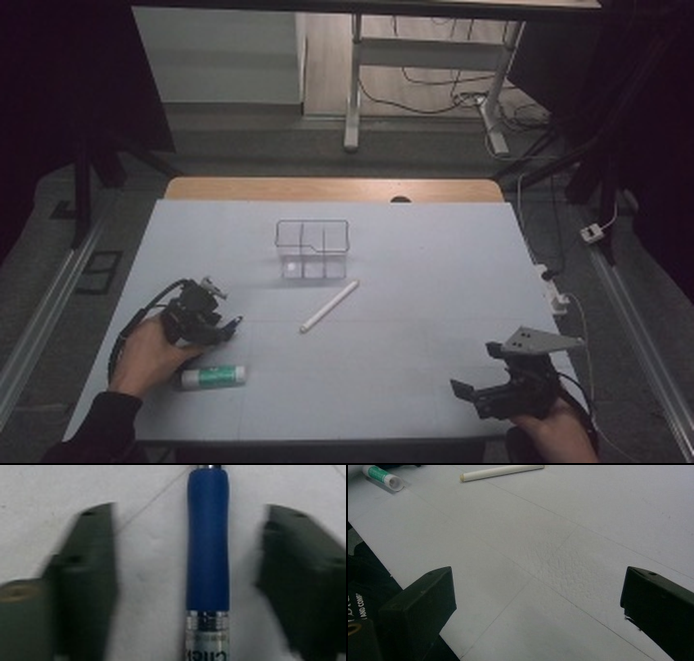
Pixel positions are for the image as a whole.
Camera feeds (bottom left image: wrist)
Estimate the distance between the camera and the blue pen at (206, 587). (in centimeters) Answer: 9.7 cm
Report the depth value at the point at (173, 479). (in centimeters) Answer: 10.9 cm
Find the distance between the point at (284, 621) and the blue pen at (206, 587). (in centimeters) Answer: 2.2 cm
